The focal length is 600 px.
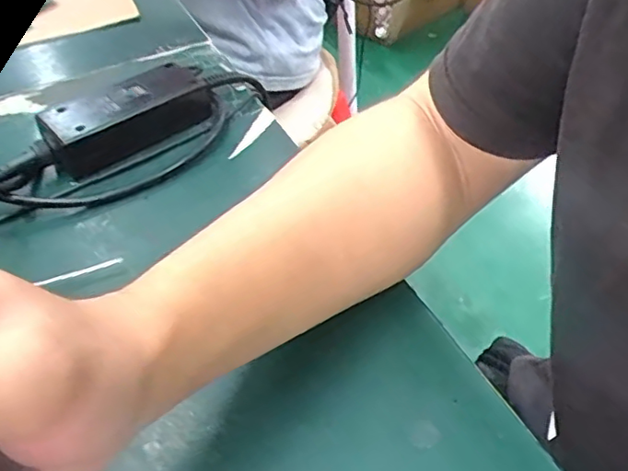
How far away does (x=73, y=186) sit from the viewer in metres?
0.413

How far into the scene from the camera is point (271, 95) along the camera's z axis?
0.885 meters

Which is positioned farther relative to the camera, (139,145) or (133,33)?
(133,33)

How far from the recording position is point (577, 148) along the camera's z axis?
11.16 inches

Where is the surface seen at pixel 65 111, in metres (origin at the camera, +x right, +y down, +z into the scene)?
(-0.175, -0.087, 0.425)

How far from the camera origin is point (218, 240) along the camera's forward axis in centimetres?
25.3

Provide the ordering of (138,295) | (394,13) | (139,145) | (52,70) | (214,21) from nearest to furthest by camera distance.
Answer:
(138,295) < (139,145) < (52,70) < (214,21) < (394,13)

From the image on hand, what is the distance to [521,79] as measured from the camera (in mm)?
287

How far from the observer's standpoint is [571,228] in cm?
30.2

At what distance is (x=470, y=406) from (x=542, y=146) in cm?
14.4

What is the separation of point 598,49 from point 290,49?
680mm

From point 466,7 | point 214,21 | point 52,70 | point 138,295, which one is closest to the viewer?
point 138,295

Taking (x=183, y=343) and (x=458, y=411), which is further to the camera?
(x=458, y=411)

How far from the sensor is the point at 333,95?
97.4cm

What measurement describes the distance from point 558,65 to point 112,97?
30.5 centimetres

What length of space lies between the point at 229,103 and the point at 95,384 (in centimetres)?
35.1

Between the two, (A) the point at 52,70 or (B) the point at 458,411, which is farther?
(A) the point at 52,70

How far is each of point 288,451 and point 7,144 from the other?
344 mm

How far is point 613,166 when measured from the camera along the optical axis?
0.890 feet

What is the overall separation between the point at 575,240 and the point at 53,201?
32.1 centimetres

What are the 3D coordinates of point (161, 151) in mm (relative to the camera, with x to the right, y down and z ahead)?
(-111, -61, 436)

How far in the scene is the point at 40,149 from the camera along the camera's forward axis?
1.370 feet

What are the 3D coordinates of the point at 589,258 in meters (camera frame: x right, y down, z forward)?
(0.136, 0.012, 0.295)
